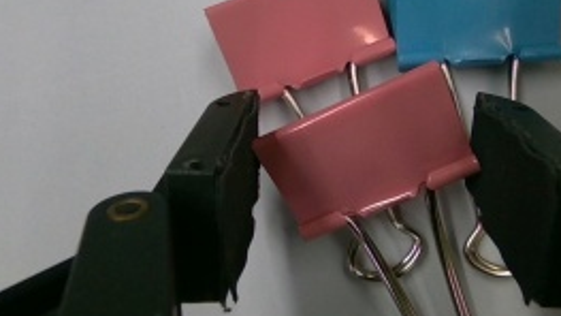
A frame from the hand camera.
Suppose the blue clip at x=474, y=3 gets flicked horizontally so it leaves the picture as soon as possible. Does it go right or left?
right
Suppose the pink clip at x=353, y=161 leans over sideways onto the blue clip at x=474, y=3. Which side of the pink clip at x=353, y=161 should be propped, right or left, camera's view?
right
